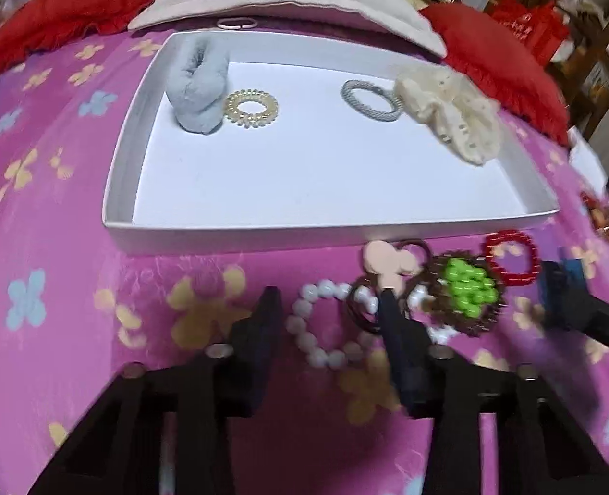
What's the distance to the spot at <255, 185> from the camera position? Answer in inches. 7.0 in
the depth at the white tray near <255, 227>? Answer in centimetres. 13.2 cm
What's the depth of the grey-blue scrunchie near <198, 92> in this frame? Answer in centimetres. 16.0 cm
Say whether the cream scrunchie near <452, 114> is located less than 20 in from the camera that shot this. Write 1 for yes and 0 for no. 1
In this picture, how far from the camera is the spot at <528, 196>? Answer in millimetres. 226 mm
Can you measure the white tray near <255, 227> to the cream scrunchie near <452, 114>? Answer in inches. 8.3 in
